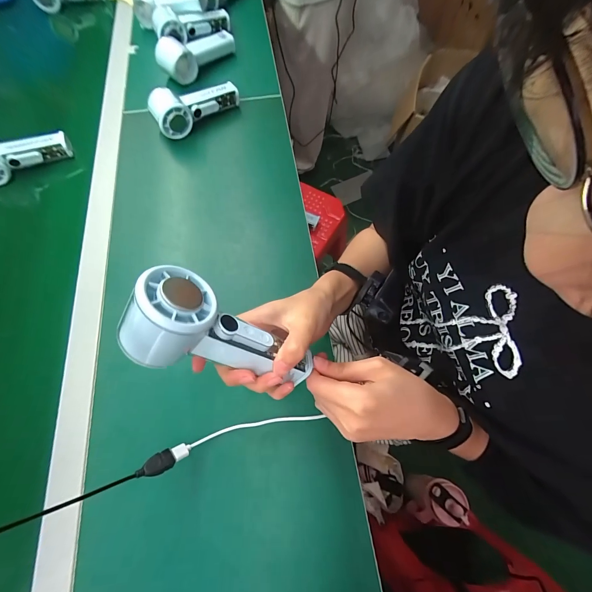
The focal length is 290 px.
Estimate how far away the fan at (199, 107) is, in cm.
49.3
